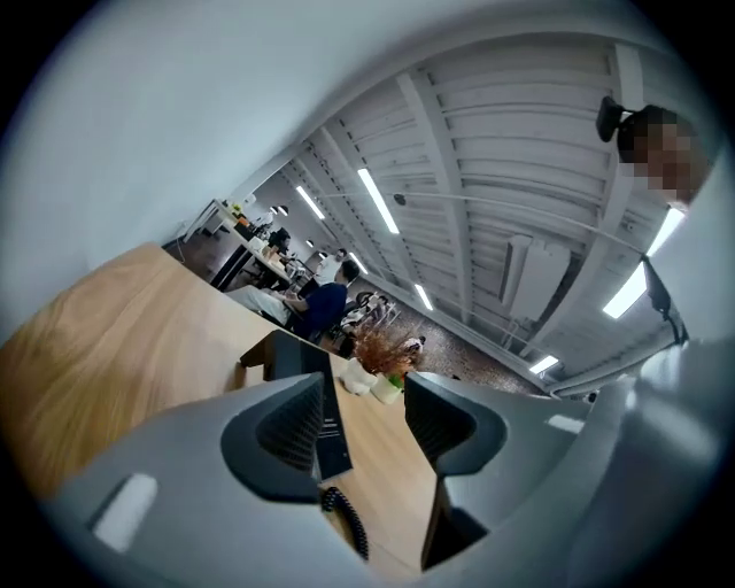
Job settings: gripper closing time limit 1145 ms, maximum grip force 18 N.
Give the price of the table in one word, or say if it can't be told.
Unknown
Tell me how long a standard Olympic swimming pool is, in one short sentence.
A standard Olympic swimming pool is 50 metres long.
In the actual world, the surface at (464, 272) is how far from the surface at (376, 262)?
2.84 m
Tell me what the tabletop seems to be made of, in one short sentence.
It seems to be made of light brown wood.
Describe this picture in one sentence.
A fisheye view past a gripper's two dark jaws shows a wooden tabletop with a few objects on it, in an office-like room with people seated in the background and long lights on a white ceiling.
Please estimate how far the surface at (371, 156) lies from the point @ (295, 355).
3.32 m
Give me the depth of the point @ (295, 355).
0.22 m
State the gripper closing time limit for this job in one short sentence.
The gripper closing time limit is 1145 ms.
Of the two, the surface at (295, 147) and the surface at (355, 448), which one is farther back?
the surface at (295, 147)
